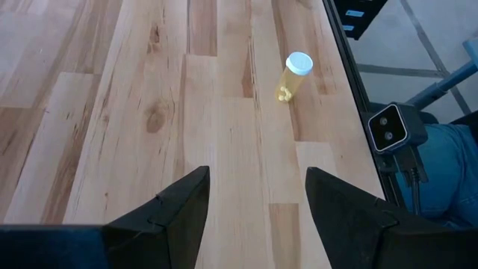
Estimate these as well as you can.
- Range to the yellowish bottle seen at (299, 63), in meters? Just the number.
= 0.251
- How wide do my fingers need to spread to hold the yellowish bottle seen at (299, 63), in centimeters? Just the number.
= 2.4
